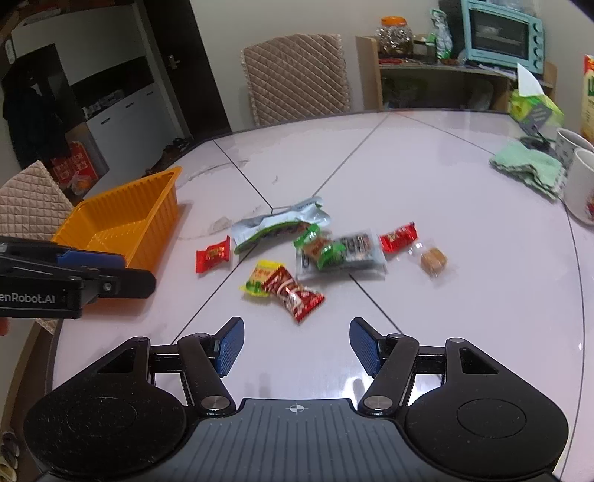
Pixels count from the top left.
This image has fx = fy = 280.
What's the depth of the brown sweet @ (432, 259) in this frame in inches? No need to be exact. 10 in
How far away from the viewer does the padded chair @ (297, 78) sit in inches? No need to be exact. 39 in
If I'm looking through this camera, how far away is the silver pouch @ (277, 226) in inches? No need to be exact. 12 in
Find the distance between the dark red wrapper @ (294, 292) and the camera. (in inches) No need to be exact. 10 in
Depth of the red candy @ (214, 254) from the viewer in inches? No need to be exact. 12 in
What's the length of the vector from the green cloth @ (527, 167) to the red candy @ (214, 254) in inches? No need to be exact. 18 in
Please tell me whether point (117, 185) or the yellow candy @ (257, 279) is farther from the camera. point (117, 185)
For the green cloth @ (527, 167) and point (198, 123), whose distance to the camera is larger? point (198, 123)
